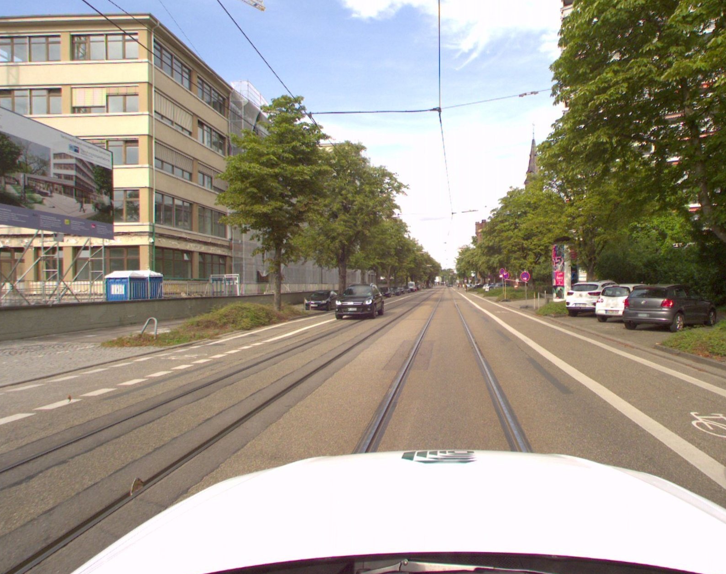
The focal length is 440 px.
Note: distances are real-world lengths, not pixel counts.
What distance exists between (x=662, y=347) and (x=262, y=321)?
1529 centimetres

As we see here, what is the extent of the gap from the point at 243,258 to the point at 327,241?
1641cm

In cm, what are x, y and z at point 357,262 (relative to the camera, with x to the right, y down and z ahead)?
(-22, -258, 4717)

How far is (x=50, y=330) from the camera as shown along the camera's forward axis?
1602 cm

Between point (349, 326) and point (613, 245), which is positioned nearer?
point (349, 326)

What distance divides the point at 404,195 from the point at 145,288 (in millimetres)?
19457

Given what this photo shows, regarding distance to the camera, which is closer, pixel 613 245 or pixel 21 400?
pixel 21 400

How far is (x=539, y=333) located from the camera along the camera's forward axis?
13240 mm

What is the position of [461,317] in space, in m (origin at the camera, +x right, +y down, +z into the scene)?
(4.70, 1.39, 20.20)

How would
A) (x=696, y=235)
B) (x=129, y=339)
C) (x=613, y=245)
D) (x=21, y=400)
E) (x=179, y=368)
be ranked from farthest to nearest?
(x=613, y=245)
(x=696, y=235)
(x=129, y=339)
(x=179, y=368)
(x=21, y=400)

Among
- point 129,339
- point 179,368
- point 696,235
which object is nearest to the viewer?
point 179,368

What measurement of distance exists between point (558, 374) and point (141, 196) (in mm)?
34970

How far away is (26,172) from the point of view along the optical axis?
15.9 metres

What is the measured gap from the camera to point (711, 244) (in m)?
16.1

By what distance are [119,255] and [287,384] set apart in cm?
3961

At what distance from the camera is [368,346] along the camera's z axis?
435 inches

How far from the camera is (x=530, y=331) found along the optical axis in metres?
13.7

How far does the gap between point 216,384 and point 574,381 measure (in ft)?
18.4

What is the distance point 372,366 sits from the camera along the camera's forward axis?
8310mm

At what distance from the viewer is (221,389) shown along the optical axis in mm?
7070

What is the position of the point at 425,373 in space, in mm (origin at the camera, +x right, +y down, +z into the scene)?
(1111, 1456, 7444)

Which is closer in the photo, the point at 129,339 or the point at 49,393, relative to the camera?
the point at 49,393

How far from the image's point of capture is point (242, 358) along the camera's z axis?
1023cm
